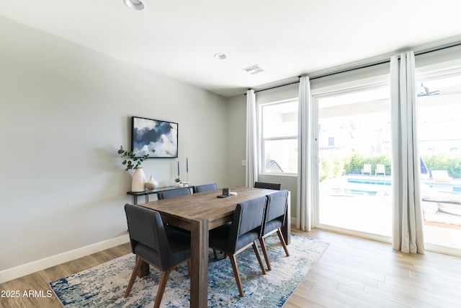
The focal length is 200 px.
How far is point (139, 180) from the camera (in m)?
3.016
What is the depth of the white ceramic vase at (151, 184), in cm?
308.4
